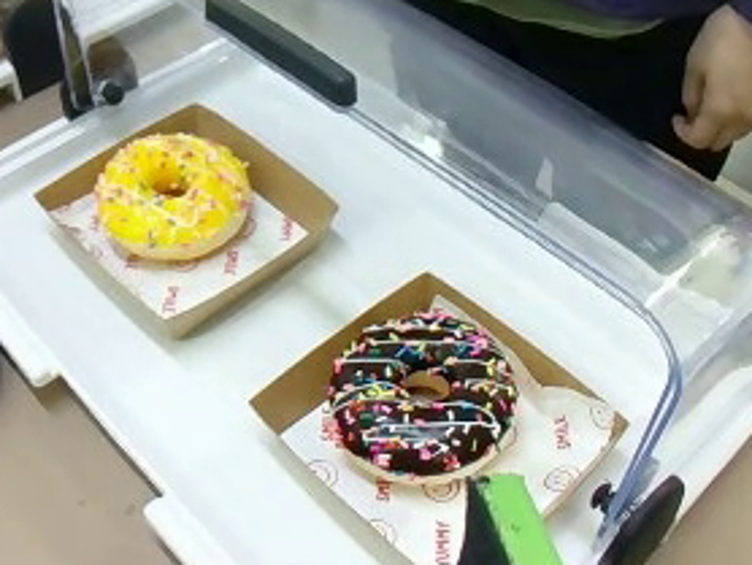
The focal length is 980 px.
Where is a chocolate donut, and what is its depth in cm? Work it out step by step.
Location: (420, 396)
Endpoints: (335, 422), (510, 376)
Apparent span = √((510 - 335)² + (422 - 376)²) = 181 px
True span ≈ 9.0 cm
Distance from the camera = focal length × true span / apparent span = 980 × 9.0 / 181 = 48.7 cm
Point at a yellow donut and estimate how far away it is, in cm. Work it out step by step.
Location: (174, 193)
Endpoints: (98, 198), (247, 198)
Apparent span = 247 - 98 = 149 px
True span ≈ 9.0 cm
Distance from the camera = focal length × true span / apparent span = 980 × 9.0 / 149 = 59.2 cm
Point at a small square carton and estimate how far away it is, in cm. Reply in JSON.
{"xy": [277, 185], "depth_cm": 60.4}
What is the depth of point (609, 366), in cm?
49.9
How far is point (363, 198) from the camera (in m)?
0.613
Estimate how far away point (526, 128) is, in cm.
38.5
